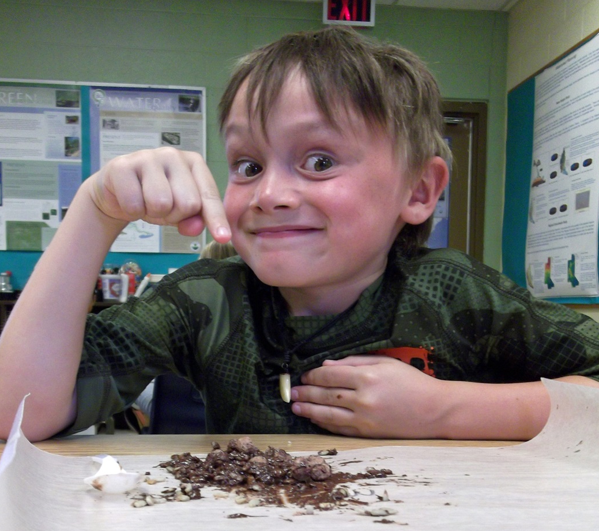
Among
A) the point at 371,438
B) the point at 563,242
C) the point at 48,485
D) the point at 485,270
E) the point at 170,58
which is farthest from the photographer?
the point at 170,58

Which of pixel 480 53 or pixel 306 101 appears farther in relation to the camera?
pixel 480 53

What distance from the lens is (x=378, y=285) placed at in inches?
34.7

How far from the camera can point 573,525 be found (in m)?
0.39

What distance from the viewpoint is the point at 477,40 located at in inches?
135

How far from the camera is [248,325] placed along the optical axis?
854 mm

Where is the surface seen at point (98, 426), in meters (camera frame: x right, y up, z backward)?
(-0.81, -0.65, -2.28)

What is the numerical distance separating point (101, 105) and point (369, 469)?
10.5ft

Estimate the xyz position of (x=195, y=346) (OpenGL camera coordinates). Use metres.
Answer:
(-0.16, -0.13, -0.89)

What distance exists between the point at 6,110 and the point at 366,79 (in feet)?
10.1

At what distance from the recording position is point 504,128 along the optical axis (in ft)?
11.3

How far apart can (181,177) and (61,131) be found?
299 cm

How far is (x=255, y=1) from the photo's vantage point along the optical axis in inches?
131

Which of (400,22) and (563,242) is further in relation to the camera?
(400,22)

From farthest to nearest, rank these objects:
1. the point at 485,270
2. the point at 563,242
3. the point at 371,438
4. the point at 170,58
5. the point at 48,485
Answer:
the point at 170,58 > the point at 563,242 > the point at 485,270 > the point at 371,438 > the point at 48,485

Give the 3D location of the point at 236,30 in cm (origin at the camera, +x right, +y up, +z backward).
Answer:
(-37, 138, -333)

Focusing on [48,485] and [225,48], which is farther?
[225,48]

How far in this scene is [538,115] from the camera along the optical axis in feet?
9.92

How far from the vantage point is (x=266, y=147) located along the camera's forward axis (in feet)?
2.38

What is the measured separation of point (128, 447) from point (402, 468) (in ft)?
0.94

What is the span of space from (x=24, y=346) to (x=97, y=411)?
128 mm

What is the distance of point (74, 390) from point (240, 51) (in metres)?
2.95

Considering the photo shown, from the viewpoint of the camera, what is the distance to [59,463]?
507 mm
